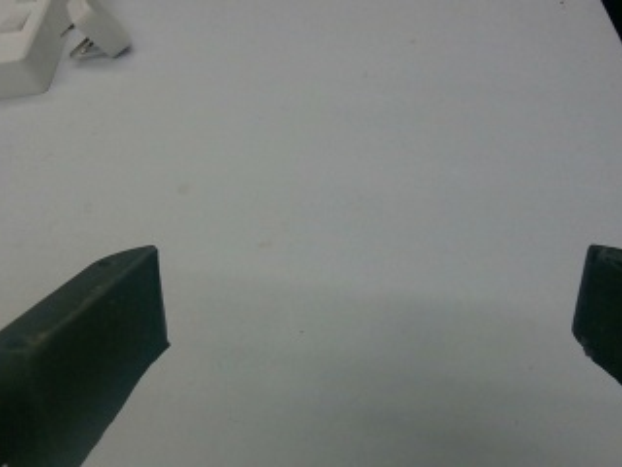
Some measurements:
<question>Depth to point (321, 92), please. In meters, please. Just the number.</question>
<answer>0.263</answer>
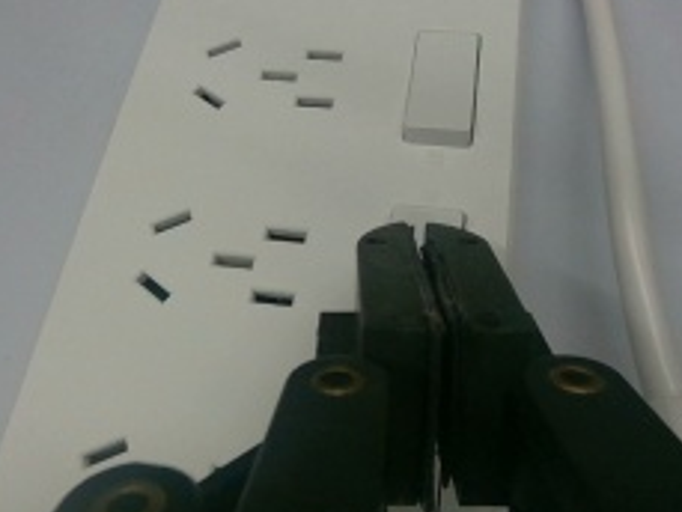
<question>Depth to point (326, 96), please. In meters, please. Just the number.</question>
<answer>0.135</answer>
